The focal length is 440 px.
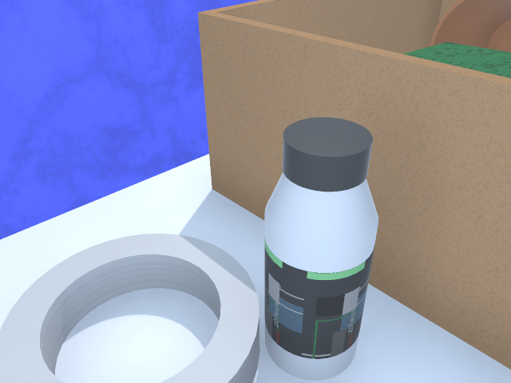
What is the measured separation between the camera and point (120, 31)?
23.48 inches

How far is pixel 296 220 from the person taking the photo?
0.151 meters

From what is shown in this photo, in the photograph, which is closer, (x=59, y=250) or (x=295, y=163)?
(x=295, y=163)

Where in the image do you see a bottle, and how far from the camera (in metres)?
(318, 247), 0.150 metres

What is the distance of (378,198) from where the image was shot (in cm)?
21.0

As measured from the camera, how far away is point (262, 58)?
0.229 m

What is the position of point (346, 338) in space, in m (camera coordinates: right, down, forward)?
(0.037, 0.060, 0.180)

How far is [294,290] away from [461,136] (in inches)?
3.38

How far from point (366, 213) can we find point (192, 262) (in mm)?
99

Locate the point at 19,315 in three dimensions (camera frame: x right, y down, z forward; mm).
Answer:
(-102, 54, 192)

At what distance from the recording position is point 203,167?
344mm

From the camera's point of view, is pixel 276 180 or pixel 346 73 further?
pixel 276 180

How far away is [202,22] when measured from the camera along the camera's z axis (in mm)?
253

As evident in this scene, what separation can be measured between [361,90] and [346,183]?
6.6 centimetres

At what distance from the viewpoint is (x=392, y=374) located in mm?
193

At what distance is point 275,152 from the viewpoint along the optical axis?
25.1cm

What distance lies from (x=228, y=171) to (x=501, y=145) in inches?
6.74

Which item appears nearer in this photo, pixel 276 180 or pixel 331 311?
pixel 331 311
